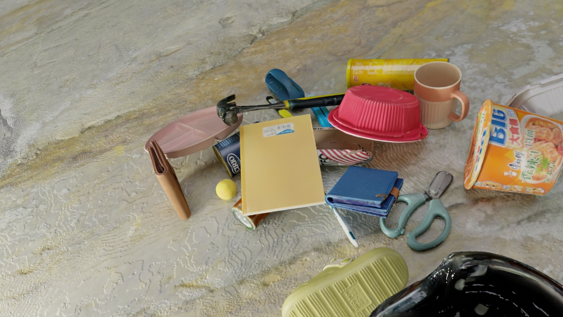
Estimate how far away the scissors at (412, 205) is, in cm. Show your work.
Opposite edges: (437, 172), (437, 246)
True size across the line of sight: about 12.5 cm
Size in the image = 246 - 172 = 74 px
Focal length: about 400 px
Distance = focal length * true size / size in the image = 400 * 12.5 / 74 = 67.6 cm
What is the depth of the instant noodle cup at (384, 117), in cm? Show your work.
Opposite edges: (328, 116), (427, 128)
True size across the line of sight: about 18.9 cm
Size in the image = sqrt((427 - 328)^2 + (128 - 116)^2) = 100 px
Distance = focal length * true size / size in the image = 400 * 18.9 / 100 = 75.6 cm
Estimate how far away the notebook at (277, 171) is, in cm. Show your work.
Opposite edges: (270, 120), (284, 210)
True size across the line of sight: about 16.6 cm
Size in the image = sqrt((284 - 270)^2 + (210 - 120)^2) = 91 px
Distance = focal length * true size / size in the image = 400 * 16.6 / 91 = 73.0 cm
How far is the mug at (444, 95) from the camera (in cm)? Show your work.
Opposite edges: (440, 61), (440, 128)
True size across the line of sight: about 13.0 cm
Size in the image = 128 - 61 = 67 px
Distance = focal length * true size / size in the image = 400 * 13.0 / 67 = 77.6 cm
